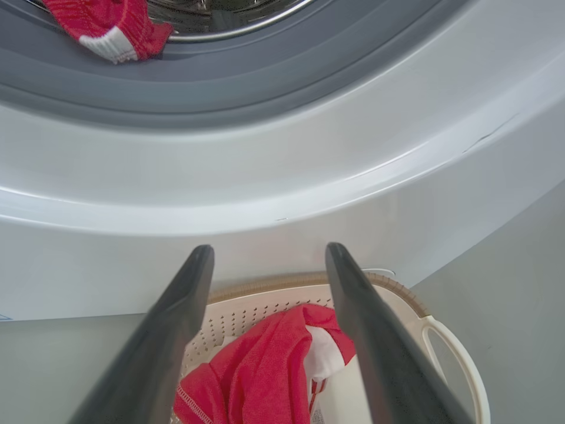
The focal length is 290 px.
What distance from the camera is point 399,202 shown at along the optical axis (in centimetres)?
22.3

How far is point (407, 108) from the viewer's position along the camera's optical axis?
6.64 inches

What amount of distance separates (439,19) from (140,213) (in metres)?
0.21

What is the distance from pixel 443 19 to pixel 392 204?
124 millimetres

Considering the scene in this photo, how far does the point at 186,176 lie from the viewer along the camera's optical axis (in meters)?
0.20

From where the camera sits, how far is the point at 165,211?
0.709 feet

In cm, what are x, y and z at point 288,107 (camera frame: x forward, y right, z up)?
(15.7, 0.3, 5.7)

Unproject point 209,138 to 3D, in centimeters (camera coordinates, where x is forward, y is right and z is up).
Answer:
(16.9, -4.4, 4.4)

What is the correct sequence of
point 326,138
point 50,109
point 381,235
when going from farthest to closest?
point 381,235, point 326,138, point 50,109

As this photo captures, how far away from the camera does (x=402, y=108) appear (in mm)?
168

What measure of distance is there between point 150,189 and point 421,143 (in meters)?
0.18

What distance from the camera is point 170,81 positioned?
16.4 centimetres

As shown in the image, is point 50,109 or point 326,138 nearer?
point 50,109

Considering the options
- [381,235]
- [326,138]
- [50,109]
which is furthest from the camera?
[381,235]

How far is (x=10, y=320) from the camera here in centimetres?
34.1

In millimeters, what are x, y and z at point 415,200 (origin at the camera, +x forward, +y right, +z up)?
(223, 100, 8)

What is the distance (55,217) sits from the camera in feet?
0.63

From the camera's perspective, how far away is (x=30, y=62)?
0.14 m

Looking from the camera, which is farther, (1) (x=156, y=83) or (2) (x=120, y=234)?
(2) (x=120, y=234)

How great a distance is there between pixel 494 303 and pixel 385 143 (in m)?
0.48

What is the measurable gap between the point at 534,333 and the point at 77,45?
2.293 ft

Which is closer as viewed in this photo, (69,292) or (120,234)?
(120,234)

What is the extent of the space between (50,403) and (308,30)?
452mm
